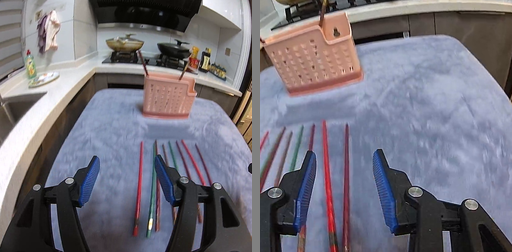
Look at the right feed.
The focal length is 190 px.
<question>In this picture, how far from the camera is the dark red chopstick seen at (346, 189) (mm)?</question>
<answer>Somewhere near 238 millimetres.</answer>
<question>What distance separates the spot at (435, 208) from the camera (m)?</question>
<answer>That's 0.073 metres.</answer>
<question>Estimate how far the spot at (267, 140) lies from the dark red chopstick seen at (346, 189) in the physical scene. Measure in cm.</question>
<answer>~19.7 centimetres</answer>
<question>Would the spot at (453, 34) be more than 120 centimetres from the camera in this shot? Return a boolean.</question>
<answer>False</answer>
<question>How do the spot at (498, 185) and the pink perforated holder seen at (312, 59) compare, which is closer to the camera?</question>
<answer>It's the spot at (498, 185).</answer>
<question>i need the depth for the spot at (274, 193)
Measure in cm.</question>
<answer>Close to 6.8 centimetres.</answer>
